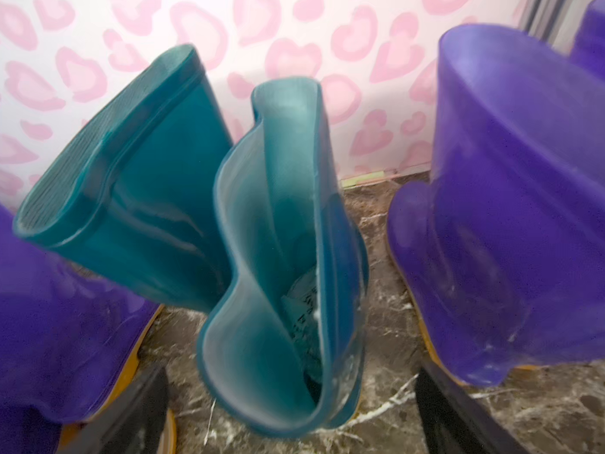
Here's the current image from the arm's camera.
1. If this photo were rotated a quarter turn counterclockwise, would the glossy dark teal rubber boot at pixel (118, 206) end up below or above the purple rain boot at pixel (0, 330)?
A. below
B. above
B.
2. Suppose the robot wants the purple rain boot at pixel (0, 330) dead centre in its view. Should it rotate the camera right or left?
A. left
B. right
A.
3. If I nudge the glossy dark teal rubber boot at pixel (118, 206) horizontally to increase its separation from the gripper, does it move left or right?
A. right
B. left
B.
